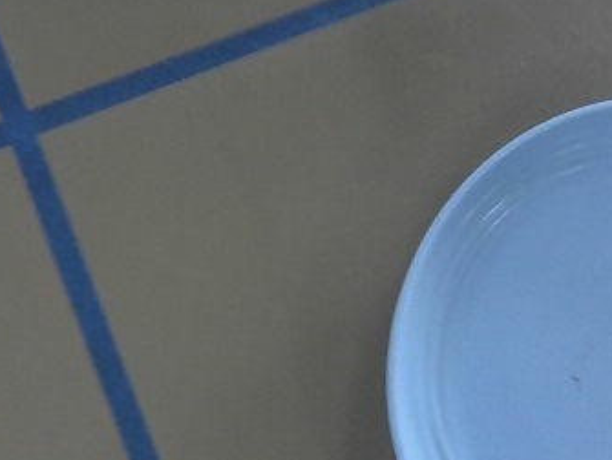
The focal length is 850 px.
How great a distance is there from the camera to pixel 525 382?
1.046 ft

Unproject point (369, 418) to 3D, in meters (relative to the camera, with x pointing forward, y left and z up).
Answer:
(0.314, -0.024, -0.070)

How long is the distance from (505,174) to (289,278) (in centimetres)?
9.0

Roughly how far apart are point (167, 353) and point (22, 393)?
0.05 m

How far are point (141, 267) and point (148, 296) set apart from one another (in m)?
0.01

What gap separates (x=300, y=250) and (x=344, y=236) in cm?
1.7

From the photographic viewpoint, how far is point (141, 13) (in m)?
0.32

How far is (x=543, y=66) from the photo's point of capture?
1.074 feet

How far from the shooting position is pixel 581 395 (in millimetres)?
321

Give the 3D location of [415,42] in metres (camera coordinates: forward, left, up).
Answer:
(0.324, -0.042, 0.072)

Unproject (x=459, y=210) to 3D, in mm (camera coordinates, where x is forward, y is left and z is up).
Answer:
(317, -58, 7)

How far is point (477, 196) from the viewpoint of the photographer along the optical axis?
31.7 cm

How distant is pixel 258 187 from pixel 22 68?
96mm

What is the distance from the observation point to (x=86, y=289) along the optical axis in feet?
1.02

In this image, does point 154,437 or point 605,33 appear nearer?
point 154,437

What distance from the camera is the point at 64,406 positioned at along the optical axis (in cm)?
30.7

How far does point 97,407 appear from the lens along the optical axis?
0.31 m

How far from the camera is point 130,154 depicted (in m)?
0.31

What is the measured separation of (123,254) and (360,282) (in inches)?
3.45
